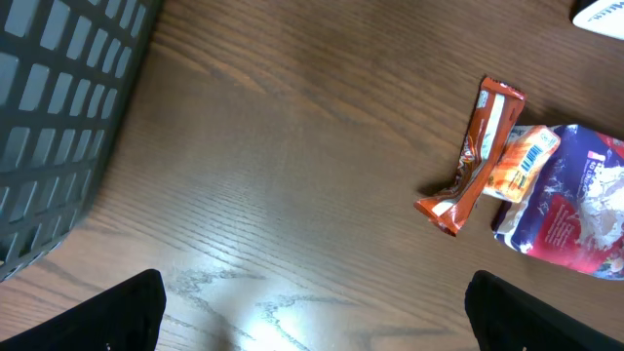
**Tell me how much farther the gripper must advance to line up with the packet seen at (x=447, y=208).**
Approximately 198 mm.

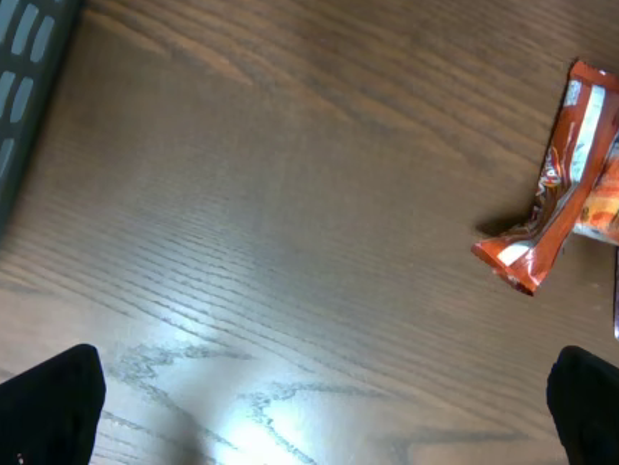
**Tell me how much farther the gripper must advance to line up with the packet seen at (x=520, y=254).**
Approximately 197 mm.

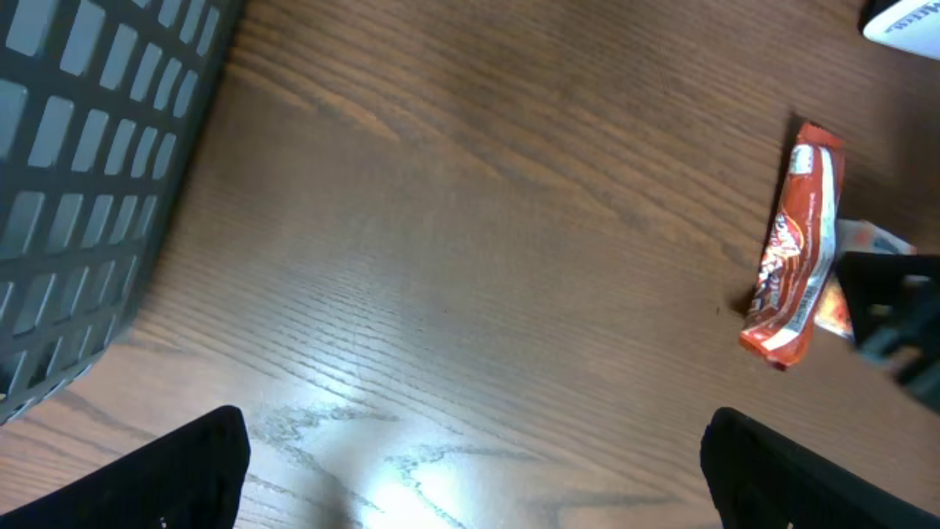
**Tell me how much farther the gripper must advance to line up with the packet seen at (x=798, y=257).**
Approximately 224 mm.

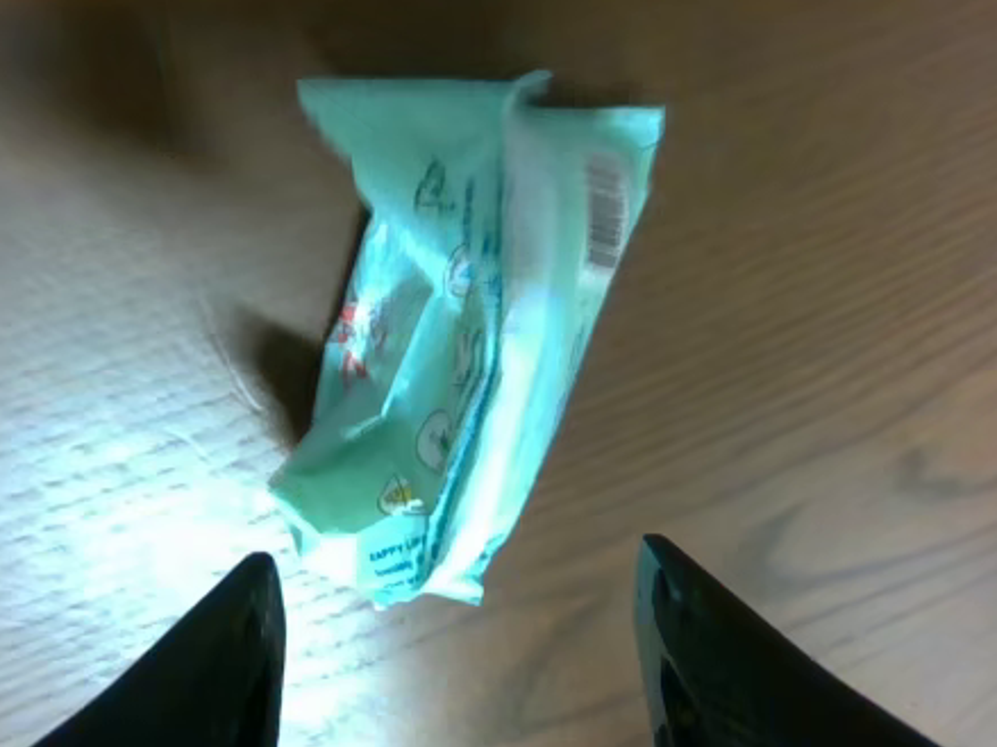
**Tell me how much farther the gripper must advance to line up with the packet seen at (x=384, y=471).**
Approximately 47 mm.

